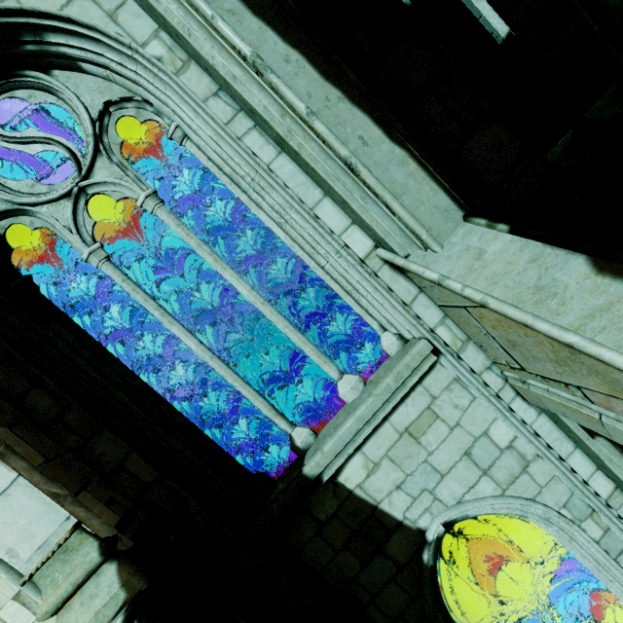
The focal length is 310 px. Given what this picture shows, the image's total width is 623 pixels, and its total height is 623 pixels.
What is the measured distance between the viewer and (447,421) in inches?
138

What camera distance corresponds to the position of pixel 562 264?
2.18 m

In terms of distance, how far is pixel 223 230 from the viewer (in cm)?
894

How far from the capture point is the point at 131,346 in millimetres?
3779

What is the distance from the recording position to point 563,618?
728 centimetres

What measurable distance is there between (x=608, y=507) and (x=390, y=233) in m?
3.98

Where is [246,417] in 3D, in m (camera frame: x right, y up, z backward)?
(-0.83, -1.35, -3.98)

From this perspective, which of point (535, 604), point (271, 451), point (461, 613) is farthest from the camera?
point (461, 613)

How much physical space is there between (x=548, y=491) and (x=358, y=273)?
11.3 feet

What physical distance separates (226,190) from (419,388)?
6.19 meters

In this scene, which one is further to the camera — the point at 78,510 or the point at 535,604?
the point at 535,604

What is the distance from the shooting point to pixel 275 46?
261cm

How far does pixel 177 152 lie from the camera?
27.0 ft

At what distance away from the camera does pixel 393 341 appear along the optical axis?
3.53 meters

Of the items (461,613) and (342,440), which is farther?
(461,613)

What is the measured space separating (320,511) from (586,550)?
3.31 metres

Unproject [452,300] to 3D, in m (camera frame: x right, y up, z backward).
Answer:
(1.30, 0.10, -2.87)

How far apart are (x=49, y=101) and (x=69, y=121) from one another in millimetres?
5129

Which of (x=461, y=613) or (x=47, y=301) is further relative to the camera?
(x=461, y=613)

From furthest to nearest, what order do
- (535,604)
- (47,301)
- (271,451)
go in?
(535,604) → (271,451) → (47,301)

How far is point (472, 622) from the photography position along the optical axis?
8320mm

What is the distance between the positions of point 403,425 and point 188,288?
6.30 metres

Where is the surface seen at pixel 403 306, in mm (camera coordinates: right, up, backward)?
(946, 55, -3205)
